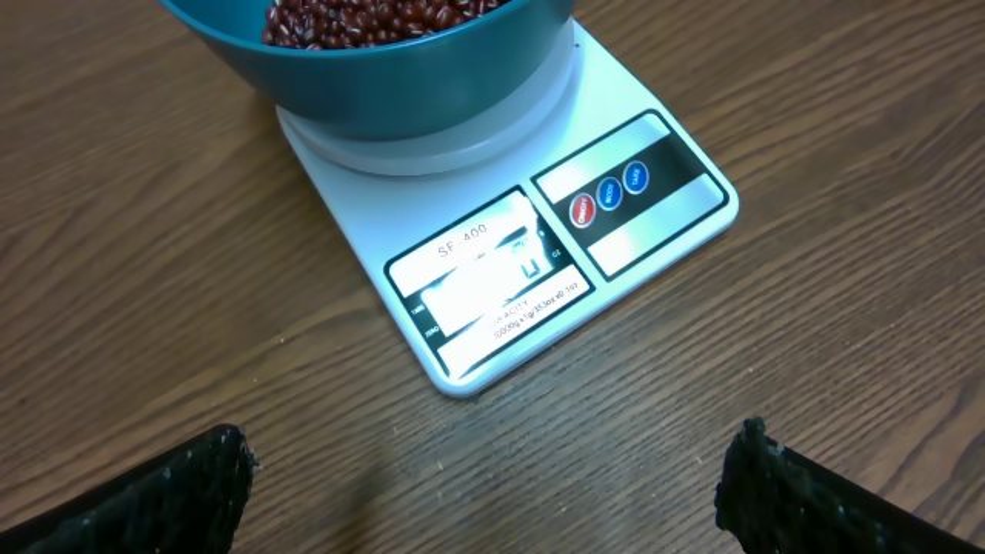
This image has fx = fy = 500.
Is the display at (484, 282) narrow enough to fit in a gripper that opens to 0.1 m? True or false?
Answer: True.
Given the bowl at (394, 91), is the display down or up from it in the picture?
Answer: down
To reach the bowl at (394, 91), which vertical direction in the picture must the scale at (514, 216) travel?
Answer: up
